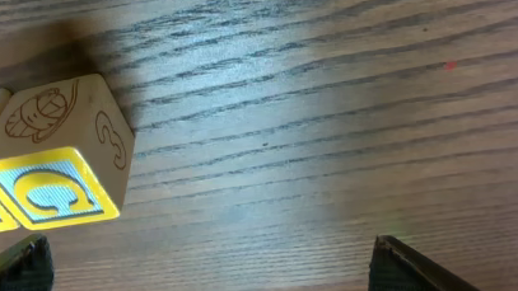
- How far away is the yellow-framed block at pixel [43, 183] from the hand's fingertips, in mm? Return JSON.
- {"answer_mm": 47}
